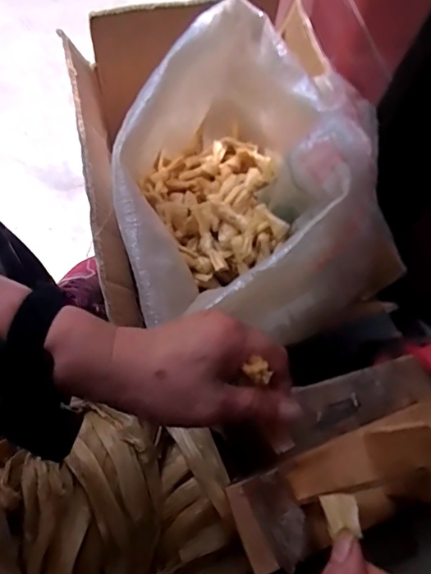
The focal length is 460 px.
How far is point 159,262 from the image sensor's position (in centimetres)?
39.0

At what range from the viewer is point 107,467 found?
1.816 feet

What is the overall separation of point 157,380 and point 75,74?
1.416ft

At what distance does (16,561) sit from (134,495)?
0.538 ft

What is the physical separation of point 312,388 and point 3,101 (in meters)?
0.79

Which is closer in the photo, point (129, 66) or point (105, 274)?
point (105, 274)

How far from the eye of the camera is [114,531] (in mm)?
553

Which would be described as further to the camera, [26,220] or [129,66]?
[26,220]

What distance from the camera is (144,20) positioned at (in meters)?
0.56

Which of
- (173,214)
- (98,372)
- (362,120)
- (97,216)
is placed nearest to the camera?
(98,372)

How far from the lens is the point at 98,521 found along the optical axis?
54.7 centimetres

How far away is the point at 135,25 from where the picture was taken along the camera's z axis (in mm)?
565

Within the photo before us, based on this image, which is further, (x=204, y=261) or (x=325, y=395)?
(x=204, y=261)

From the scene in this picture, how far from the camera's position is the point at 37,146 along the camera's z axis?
0.81m

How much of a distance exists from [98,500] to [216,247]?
1.082ft

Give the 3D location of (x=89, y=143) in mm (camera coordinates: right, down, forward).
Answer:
(-145, -165, 524)

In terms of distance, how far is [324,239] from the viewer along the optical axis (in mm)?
369

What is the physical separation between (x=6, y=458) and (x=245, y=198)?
0.44 m

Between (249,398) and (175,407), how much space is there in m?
0.04

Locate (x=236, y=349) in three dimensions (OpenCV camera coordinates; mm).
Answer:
(12, 37, 272)

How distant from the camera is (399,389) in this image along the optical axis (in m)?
0.37

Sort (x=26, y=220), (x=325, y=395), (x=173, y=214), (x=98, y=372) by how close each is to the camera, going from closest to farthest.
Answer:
(x=98, y=372) → (x=325, y=395) → (x=173, y=214) → (x=26, y=220)

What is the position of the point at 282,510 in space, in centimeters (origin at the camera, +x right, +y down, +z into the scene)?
(4.5, 14.9, 31.0)
